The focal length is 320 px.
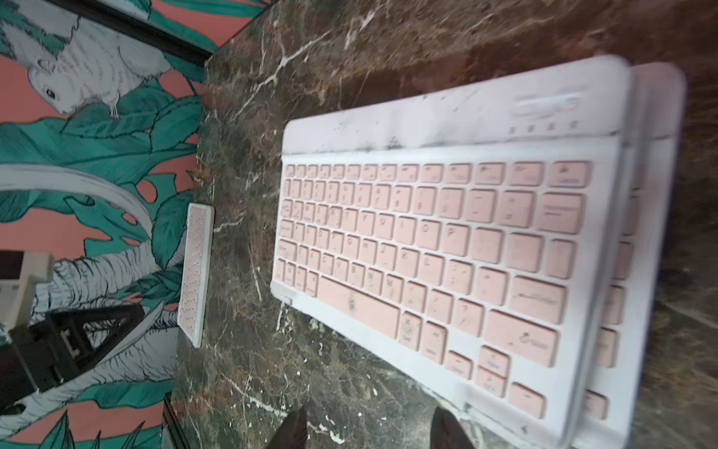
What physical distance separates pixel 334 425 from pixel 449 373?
0.590 feet

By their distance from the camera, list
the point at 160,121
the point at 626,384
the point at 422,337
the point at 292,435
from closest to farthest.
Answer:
the point at 292,435 < the point at 626,384 < the point at 422,337 < the point at 160,121

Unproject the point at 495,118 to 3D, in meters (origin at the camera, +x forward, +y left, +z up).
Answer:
(0.149, -0.064, 0.046)

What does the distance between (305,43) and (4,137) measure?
545mm

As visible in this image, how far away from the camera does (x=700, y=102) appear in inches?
5.39

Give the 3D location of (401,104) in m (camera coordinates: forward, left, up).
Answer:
(0.193, -0.026, 0.066)

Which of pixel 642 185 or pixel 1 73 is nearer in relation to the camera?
pixel 642 185

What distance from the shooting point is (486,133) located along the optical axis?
0.15m

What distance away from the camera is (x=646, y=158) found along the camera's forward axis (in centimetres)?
12.2

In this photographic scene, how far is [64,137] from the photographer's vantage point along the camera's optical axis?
1.918ft

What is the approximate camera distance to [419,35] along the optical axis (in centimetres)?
25.9

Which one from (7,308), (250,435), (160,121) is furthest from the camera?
(160,121)

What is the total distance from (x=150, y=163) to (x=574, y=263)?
767 mm

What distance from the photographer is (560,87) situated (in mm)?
129

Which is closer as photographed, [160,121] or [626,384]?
[626,384]

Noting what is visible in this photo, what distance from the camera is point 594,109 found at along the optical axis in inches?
4.74

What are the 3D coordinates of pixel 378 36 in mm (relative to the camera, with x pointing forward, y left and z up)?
(294, -18, 157)

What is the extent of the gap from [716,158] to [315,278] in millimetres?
230

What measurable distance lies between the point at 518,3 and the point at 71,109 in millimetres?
732

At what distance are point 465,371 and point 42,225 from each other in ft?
2.45

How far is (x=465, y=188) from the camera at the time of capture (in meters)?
0.16

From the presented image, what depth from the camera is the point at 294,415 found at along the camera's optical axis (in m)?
0.09

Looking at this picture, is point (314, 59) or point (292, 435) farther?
point (314, 59)
